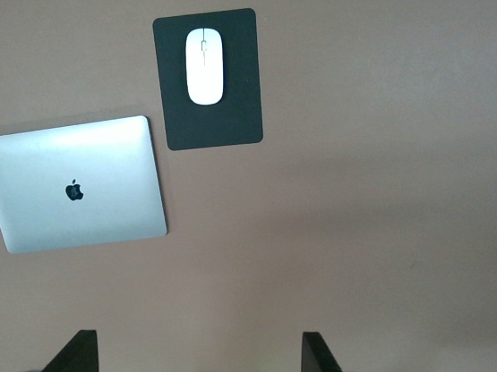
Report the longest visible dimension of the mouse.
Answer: roughly 0.115 metres
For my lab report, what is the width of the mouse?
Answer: roughly 0.057 metres
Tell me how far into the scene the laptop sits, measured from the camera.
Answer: roughly 0.608 metres
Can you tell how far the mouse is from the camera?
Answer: roughly 0.548 metres
